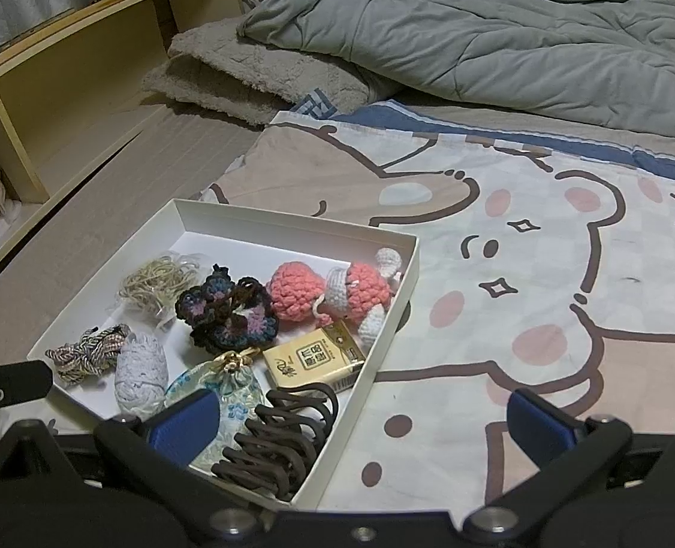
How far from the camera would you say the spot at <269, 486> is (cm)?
That's 26.7 cm.
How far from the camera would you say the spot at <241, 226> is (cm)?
That's 50.3 cm.
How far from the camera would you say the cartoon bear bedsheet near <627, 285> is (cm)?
That's 36.7 cm.
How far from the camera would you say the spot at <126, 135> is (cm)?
That's 81.4 cm.
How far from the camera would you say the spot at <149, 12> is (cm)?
That's 100.7 cm.
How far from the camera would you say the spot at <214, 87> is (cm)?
That's 80.8 cm.
